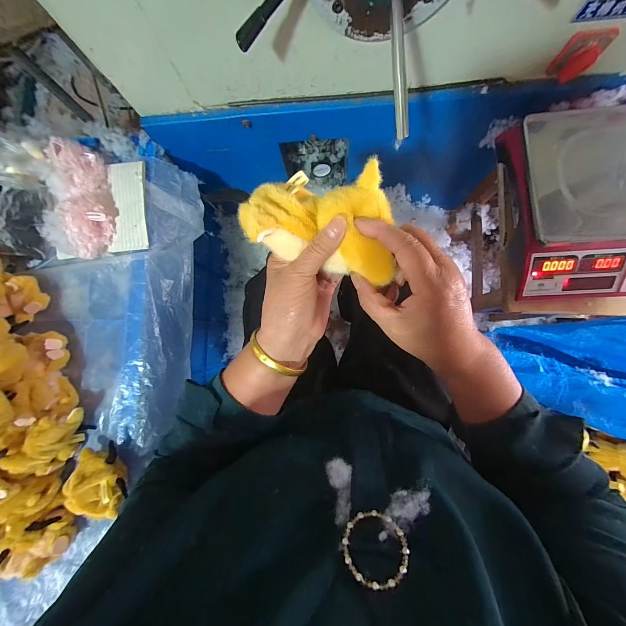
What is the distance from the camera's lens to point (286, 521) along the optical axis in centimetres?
17.8

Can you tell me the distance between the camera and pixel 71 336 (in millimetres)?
528

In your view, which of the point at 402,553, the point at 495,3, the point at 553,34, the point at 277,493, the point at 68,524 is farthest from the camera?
the point at 68,524

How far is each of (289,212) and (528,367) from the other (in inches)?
35.46

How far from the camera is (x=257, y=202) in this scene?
0.757 ft

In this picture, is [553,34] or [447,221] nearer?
[553,34]

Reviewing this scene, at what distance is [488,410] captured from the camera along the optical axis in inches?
9.43

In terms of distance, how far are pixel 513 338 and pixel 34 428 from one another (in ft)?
3.901

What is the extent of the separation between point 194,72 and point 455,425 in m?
0.619

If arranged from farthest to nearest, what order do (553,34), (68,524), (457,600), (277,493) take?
1. (68,524)
2. (553,34)
3. (277,493)
4. (457,600)

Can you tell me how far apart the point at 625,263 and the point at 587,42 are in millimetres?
342

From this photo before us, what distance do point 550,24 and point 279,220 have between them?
505 millimetres

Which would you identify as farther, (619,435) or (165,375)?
(619,435)

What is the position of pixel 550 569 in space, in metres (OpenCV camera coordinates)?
(0.132, 0.142, 0.153)

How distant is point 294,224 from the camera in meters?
0.224

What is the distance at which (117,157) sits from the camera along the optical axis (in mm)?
541

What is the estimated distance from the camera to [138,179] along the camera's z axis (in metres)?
0.525

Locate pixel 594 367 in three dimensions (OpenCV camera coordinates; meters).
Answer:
(0.824, 0.160, 0.805)

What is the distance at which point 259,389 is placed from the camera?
0.260 m

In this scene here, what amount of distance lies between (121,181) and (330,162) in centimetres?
46.5

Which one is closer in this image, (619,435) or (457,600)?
(457,600)

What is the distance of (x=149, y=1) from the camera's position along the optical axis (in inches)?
13.57

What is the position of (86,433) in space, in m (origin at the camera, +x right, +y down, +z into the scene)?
(-0.403, 0.214, 0.490)
